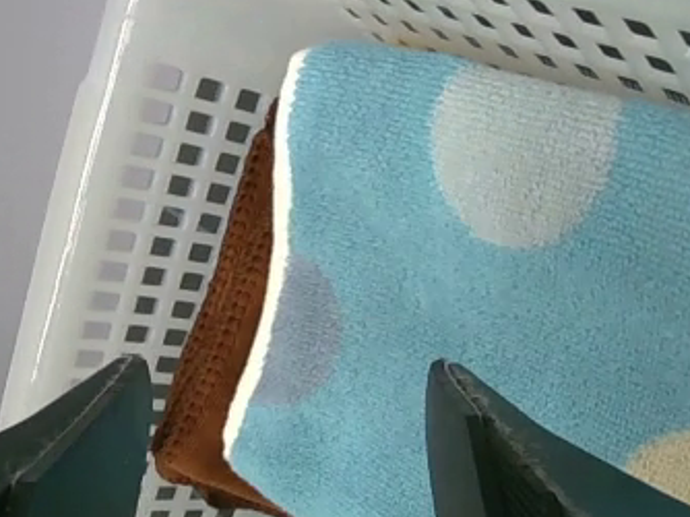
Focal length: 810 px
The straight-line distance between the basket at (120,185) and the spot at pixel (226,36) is 2.1 inches.
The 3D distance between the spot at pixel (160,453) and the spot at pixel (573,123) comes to 6.8 inches.
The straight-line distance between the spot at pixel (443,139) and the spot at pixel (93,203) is 4.3 inches.
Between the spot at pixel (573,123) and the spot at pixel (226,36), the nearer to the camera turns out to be the spot at pixel (573,123).
